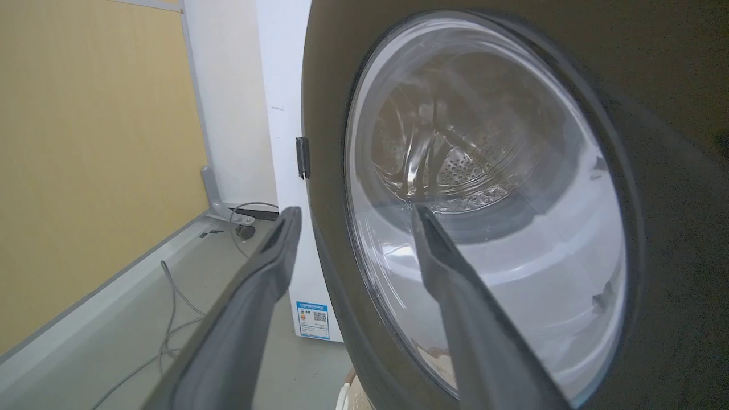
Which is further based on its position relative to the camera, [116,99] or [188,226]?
[188,226]

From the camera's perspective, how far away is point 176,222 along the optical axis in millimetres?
943

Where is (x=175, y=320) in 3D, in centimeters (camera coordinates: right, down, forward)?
(-48.5, 32.2, 71.2)

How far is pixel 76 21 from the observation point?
583 millimetres

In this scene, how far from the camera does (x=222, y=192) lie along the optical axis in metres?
1.139

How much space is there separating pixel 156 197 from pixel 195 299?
0.345m

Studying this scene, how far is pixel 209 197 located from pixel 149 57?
0.503 metres

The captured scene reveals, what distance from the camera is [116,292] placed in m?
0.769

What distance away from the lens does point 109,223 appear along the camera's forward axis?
0.722m

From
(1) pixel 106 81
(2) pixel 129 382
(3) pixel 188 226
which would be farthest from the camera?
(3) pixel 188 226

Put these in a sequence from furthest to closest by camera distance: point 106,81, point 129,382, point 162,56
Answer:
point 162,56, point 106,81, point 129,382

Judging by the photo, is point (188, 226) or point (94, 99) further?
point (188, 226)

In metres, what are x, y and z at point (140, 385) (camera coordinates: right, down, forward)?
(-0.464, 0.396, 0.559)

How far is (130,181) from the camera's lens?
0.767 meters

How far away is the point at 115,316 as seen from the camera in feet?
2.371

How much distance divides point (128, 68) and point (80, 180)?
12.59 inches

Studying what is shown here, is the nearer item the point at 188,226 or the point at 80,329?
the point at 80,329

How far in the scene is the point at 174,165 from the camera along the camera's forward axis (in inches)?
35.69

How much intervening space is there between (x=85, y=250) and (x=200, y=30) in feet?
2.378

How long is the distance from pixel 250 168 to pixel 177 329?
0.590 meters

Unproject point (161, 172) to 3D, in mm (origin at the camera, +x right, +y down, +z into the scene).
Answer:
(-626, -81, 860)

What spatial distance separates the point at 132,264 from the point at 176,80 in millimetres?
583

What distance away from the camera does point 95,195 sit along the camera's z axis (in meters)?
0.681
